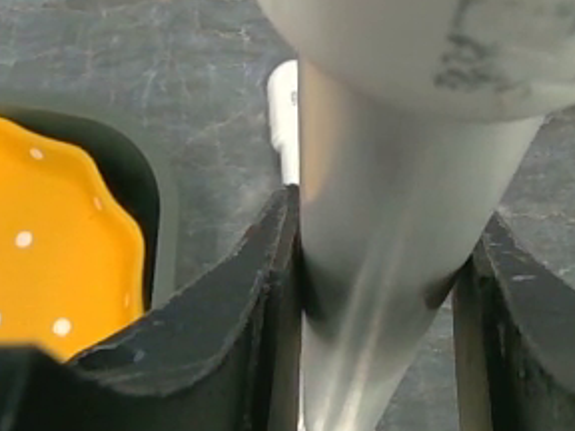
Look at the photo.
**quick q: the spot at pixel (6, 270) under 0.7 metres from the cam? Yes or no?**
yes

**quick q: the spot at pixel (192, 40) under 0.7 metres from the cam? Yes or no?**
yes

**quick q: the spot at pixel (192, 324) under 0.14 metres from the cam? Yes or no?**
yes

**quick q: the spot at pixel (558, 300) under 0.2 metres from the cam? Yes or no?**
yes

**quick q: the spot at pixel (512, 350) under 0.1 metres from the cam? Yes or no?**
yes

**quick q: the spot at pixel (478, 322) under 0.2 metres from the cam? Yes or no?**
yes

